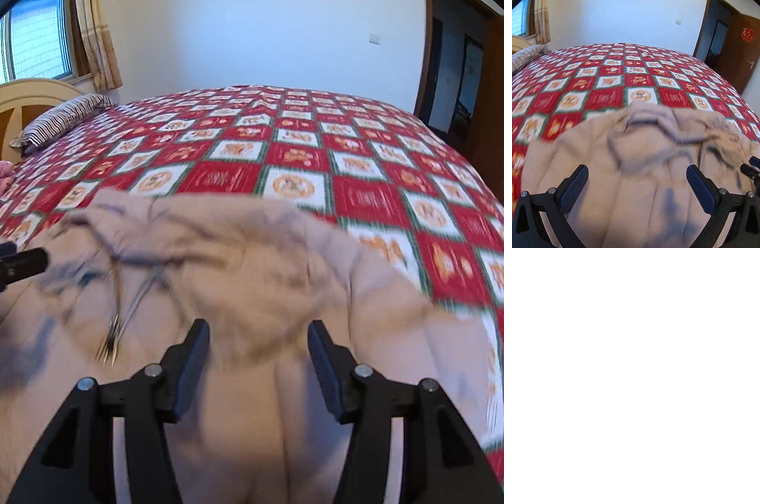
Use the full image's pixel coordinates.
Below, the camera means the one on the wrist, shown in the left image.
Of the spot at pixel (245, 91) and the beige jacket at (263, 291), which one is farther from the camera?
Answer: The spot at pixel (245, 91) is deeper.
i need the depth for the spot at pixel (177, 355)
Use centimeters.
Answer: Estimated at 8.5 cm.
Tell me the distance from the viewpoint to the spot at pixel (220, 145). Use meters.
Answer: Estimated at 0.380 m.
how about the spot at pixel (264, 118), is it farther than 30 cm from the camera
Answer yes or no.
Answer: yes
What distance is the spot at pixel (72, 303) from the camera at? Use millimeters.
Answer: Its depth is about 156 mm.
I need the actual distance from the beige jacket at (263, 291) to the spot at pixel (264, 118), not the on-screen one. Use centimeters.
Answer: It's about 48.7 cm.
